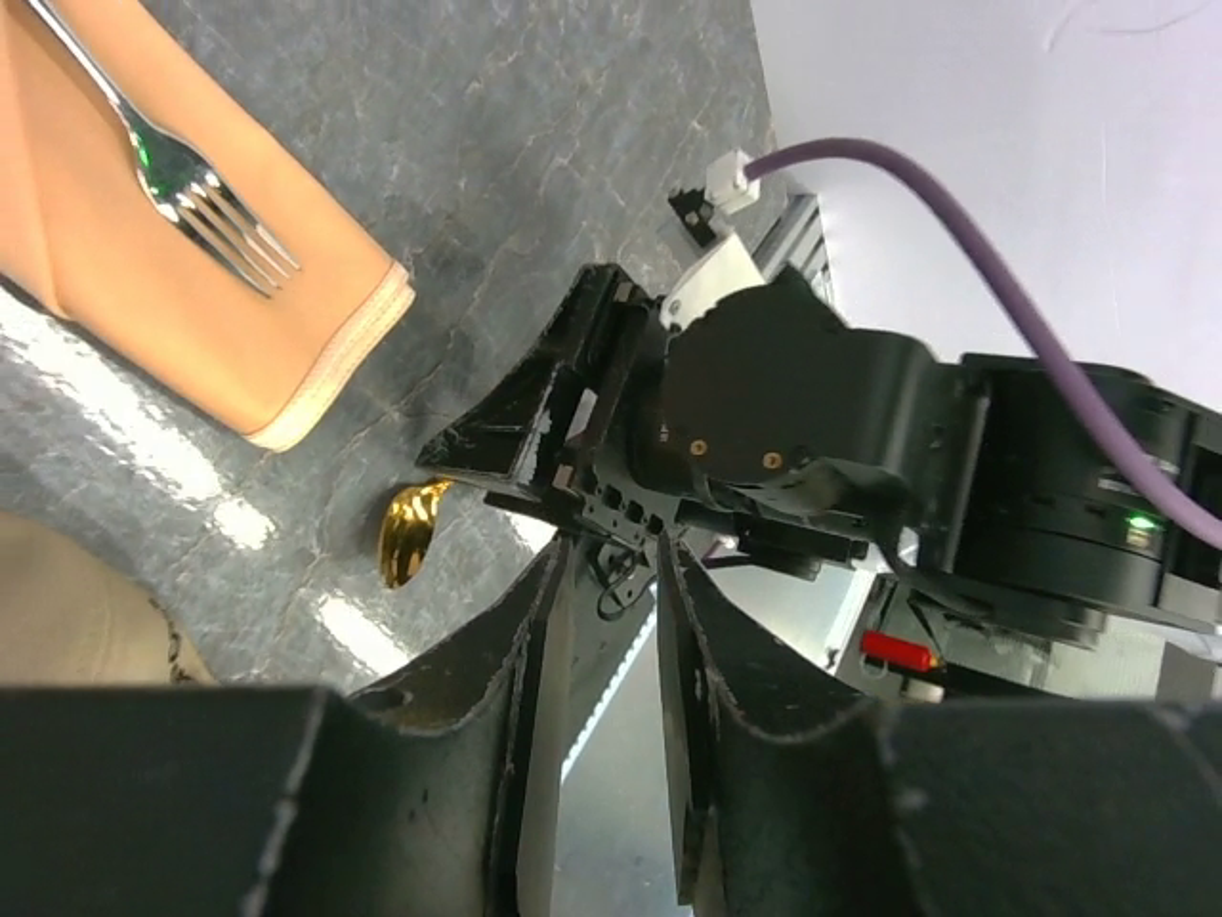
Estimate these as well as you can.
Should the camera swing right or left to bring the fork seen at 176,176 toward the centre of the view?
left

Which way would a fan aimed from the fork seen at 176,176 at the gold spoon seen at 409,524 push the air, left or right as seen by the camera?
right

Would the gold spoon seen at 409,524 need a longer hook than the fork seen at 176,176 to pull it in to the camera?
yes

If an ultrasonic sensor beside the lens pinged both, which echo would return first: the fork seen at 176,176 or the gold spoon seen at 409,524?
the fork

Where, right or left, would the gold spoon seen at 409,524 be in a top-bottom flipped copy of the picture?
left

